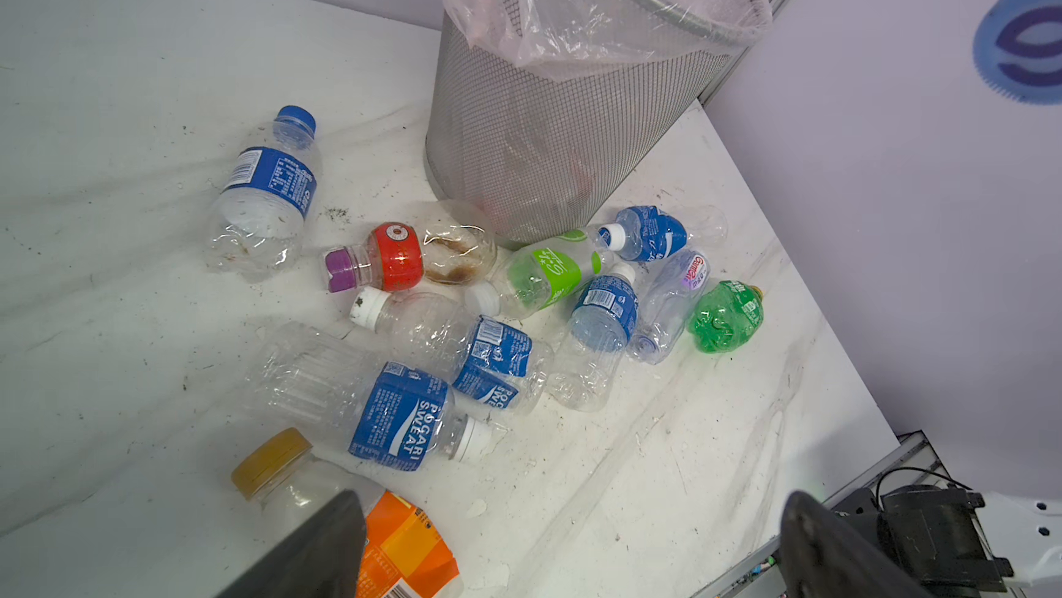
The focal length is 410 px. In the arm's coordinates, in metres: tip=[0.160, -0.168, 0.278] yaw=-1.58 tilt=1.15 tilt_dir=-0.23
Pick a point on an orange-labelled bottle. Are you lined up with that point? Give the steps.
Orange-labelled bottle: at (401, 562)
Where the gripper would land if lowered straight down: (409, 575)
Error right in the image ~ -0.005 m
Error up in the image ~ 0.007 m
Image right, in the arm's axes = (cos(yaw), sin(yaw)) = (cos(-1.58), sin(-1.58)) = (-0.009, -1.000)
Image up, in the arm's axes = (-sin(yaw), cos(yaw)) = (1.000, -0.009)
Move = error right * image right + error up * image up = -0.005 * (-0.009, -1.000) + 0.007 * (1.000, -0.009) = (0.007, 0.005) m
Target = tip + move = (0.160, -0.168) + (0.007, 0.005) = (0.167, -0.163) m
Length of the move = sqrt(0.007**2 + 0.005**2) = 0.009 m
Lined up (within 0.02 m)? 0.009 < 0.02, so yes
